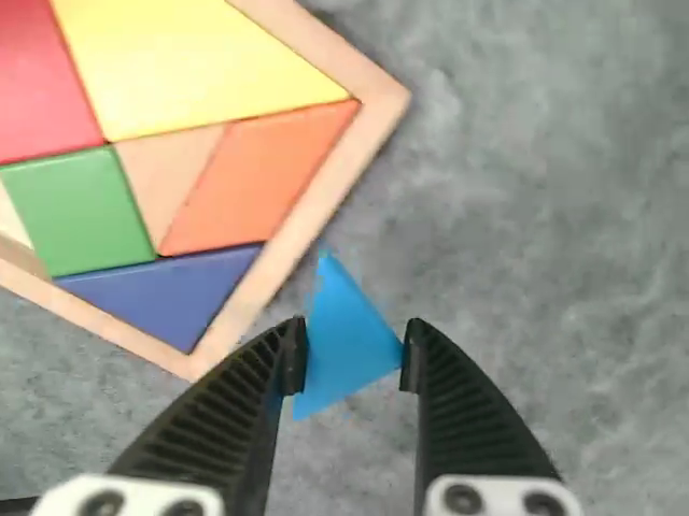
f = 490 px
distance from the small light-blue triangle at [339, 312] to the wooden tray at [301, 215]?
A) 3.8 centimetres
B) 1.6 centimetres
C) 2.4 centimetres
A)
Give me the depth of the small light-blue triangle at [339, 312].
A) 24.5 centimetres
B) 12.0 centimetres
B)
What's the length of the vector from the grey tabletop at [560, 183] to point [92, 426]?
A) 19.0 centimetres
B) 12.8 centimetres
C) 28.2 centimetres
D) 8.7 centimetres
A)
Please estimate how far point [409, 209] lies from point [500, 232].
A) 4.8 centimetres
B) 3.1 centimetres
B)
